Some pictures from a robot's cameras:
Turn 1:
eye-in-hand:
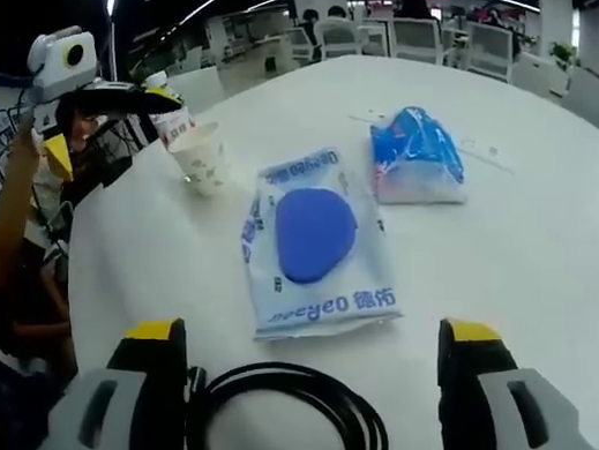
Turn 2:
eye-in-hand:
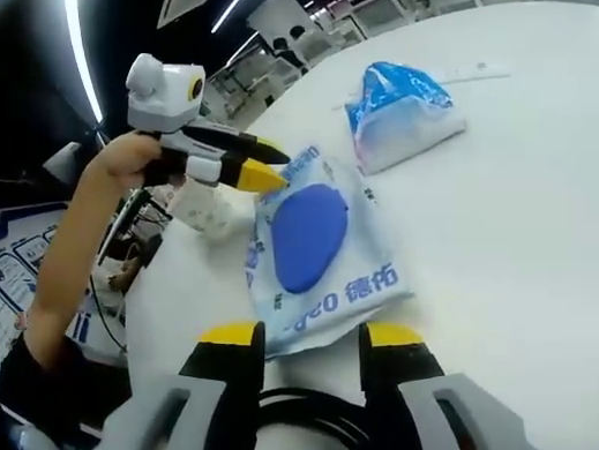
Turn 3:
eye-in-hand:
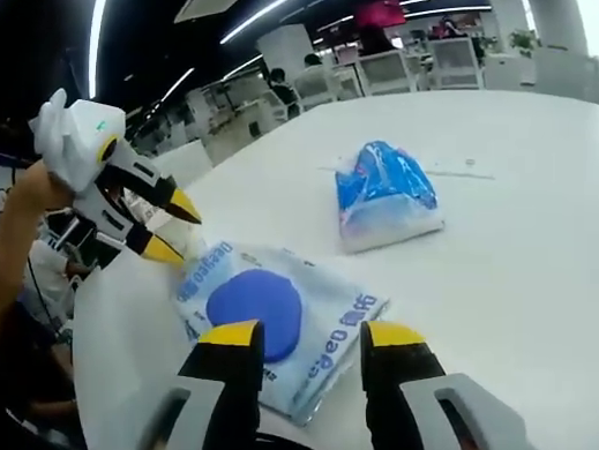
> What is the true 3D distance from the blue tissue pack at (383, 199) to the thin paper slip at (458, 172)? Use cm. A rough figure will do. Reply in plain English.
Just about 16 cm.
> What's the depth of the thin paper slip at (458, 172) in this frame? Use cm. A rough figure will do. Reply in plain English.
About 27 cm.
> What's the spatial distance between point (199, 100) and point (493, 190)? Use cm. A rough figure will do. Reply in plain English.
About 511 cm apart.
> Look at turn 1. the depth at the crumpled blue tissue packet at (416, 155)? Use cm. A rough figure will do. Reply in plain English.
21 cm from the camera.
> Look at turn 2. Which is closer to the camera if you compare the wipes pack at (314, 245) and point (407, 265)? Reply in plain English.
It's point (407, 265).
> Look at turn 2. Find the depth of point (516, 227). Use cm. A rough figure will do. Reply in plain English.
About 10 cm.
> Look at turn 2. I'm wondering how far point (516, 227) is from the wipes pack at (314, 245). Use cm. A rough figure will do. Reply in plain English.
Best guess: 14 cm.
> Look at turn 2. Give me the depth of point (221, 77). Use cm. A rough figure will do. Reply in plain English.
426 cm or so.
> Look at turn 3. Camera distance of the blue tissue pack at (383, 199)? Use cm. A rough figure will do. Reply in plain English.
About 20 cm from the camera.
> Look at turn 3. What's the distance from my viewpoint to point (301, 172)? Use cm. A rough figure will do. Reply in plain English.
Roughly 44 cm.
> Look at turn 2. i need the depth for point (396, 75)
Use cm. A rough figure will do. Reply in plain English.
The camera is 19 cm from point (396, 75).
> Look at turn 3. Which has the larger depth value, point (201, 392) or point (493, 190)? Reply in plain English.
The more distant is point (493, 190).
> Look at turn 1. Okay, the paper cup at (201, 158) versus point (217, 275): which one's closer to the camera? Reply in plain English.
Point (217, 275) is in front.
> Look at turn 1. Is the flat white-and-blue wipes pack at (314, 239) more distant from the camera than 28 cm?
No.
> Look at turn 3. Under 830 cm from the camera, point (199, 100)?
Yes.
